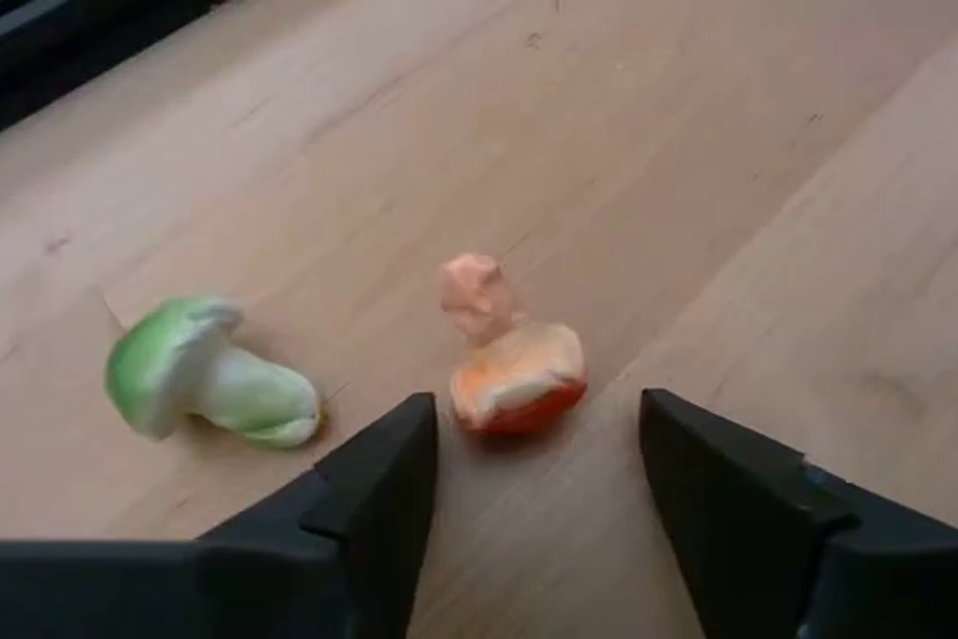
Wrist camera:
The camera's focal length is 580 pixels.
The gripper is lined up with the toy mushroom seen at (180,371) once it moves 5.7 cm left and 1.8 cm up.
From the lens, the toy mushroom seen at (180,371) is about 9.0 cm away.
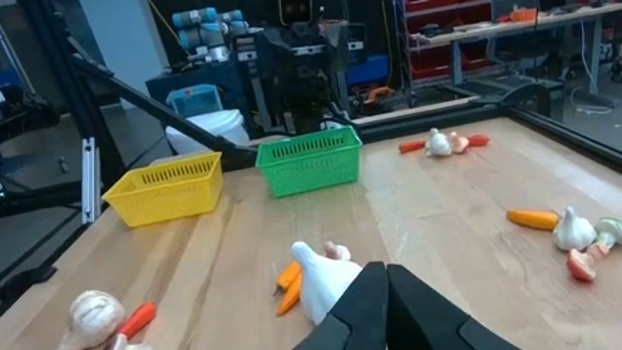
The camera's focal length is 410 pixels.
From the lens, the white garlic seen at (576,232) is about 35.7 cm away.
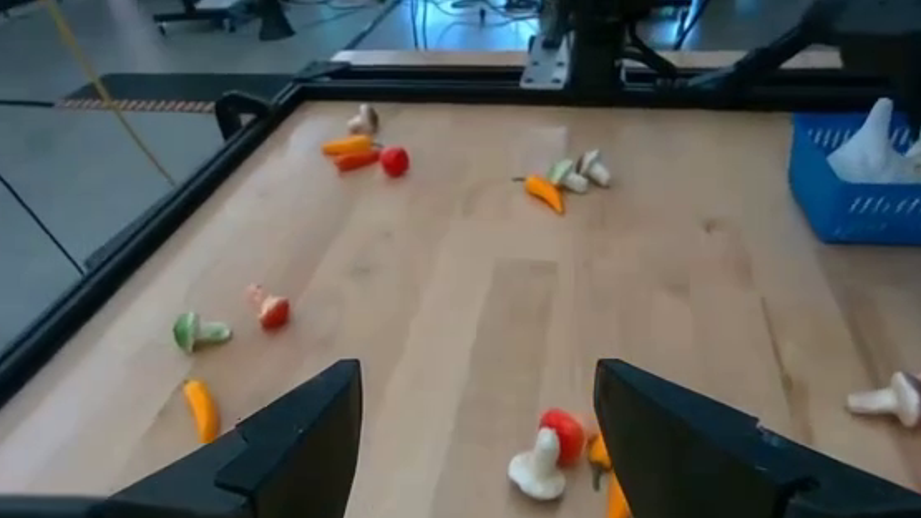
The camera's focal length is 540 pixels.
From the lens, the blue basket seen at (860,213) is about 37.9 cm away.
